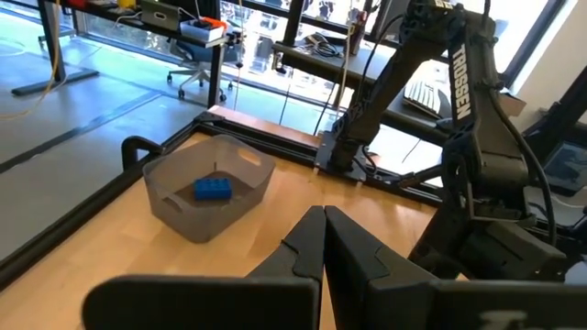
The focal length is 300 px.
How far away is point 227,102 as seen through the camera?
3.086 meters

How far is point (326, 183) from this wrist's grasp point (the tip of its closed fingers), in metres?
0.605

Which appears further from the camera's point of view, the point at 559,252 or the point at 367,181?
the point at 367,181

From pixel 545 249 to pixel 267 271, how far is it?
0.314 metres

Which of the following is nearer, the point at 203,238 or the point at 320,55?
the point at 203,238

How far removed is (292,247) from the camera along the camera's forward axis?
71 mm

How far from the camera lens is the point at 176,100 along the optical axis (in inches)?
123.00

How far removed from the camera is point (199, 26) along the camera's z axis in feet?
6.501

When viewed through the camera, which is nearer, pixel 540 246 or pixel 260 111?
pixel 540 246

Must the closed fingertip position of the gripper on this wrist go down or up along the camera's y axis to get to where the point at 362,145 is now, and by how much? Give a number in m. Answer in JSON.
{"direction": "up", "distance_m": 0.070}

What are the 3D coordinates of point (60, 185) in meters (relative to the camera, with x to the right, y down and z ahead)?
(-1.437, 0.108, 1.793)

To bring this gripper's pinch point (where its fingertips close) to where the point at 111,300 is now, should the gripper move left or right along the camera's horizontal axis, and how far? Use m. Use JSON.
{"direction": "left", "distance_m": 0.032}

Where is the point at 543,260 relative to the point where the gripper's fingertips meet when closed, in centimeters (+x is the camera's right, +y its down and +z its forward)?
(20.8, 6.3, 14.9)

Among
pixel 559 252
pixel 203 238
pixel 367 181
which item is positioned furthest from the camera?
pixel 367 181

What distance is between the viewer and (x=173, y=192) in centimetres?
54.6

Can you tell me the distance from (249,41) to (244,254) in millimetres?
3424

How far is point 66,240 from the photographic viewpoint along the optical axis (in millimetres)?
421

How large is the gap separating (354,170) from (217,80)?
206.0 cm

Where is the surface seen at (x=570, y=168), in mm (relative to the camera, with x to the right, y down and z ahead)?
(2938, 4, 3154)

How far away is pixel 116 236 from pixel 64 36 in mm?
4624

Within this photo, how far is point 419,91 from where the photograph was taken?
1269 millimetres

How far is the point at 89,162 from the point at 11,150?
0.475 metres

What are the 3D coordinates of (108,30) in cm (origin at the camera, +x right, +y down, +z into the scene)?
(-235.1, -171.9, 367.8)

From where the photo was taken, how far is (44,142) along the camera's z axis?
2082 millimetres

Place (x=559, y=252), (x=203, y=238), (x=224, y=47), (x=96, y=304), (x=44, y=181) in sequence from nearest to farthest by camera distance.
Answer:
(x=96, y=304) < (x=559, y=252) < (x=203, y=238) < (x=44, y=181) < (x=224, y=47)

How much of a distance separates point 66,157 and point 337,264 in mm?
2504

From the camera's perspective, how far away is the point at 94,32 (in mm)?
3748
